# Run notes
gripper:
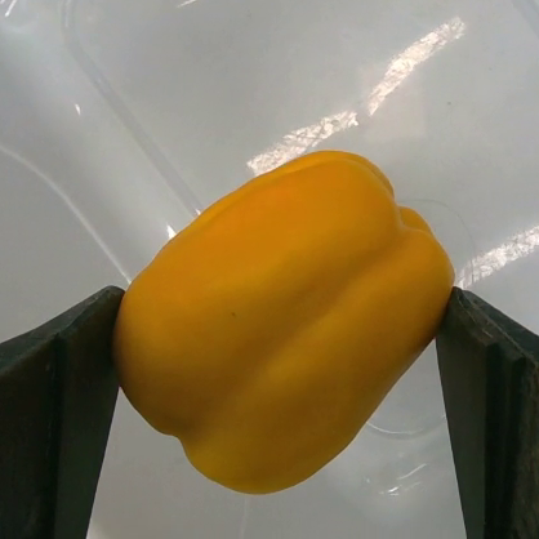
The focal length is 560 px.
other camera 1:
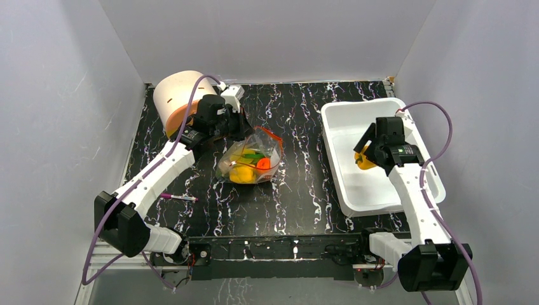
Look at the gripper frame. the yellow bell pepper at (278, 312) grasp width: 0.07 m.
